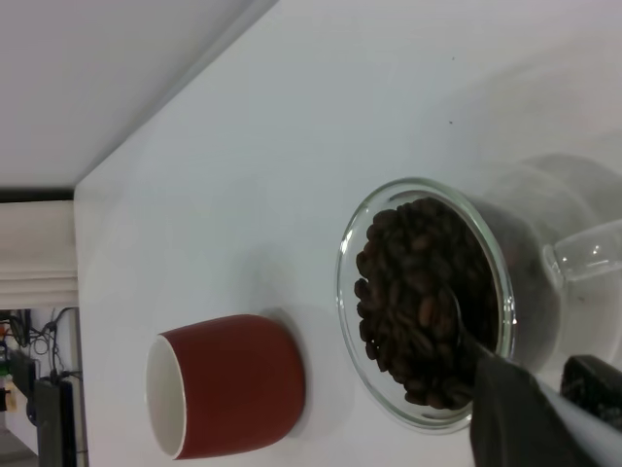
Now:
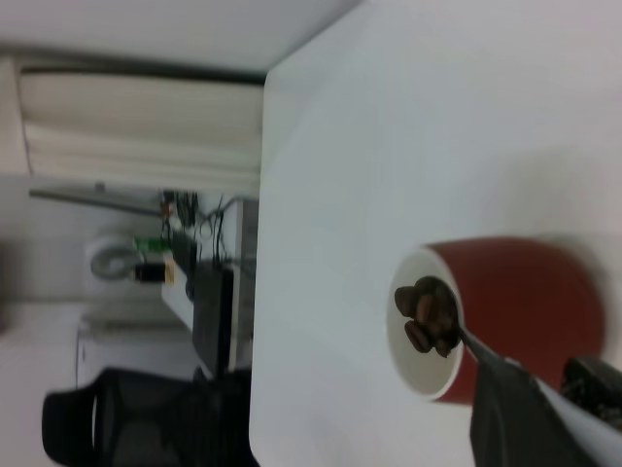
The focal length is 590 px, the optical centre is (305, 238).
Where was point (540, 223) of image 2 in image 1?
[265, 302]
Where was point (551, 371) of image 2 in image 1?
[267, 415]
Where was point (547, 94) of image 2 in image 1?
[256, 206]
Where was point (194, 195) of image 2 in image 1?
[27, 310]
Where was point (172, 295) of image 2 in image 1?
[16, 423]
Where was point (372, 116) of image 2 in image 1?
[156, 226]
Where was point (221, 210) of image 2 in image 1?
[53, 322]
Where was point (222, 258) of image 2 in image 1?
[59, 372]
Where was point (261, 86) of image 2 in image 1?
[71, 200]
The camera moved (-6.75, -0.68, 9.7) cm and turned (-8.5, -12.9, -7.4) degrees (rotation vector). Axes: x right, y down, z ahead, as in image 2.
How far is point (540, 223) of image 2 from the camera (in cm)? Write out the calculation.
Same point in image 1: (265, 302)
Lens distortion: small
With the camera's turn undone = (265, 302) rotated by (8.5, 12.9, 7.4) degrees = (396, 217)
Parallax in x = 396 - 540 = -144 px
Pixels from centre = 396 - 305 = 91 px
Depth = (focal length * move right - pixels from centre * move ahead) / parallax = (590 * (-6.75) - 91 * 9.7) / (-144) = (-3982.5 - 882.7) / (-144) = -4865.2 / (-144) = 33.8 cm
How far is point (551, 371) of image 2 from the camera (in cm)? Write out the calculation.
Same point in image 1: (267, 415)
Lens distortion: small
With the camera's turn undone = (267, 415) rotated by (8.5, 12.9, 7.4) degrees = (383, 326)
Parallax in x = 383 - 551 = -168 px
Pixels from centre = 383 - 305 = 78 px
Depth = (focal length * move right - pixels from centre * move ahead) / parallax = (590 * (-6.75) - 78 * 9.7) / (-168) = (-3982.5 - 756.6) / (-168) = -4739.1 / (-168) = 28.2 cm
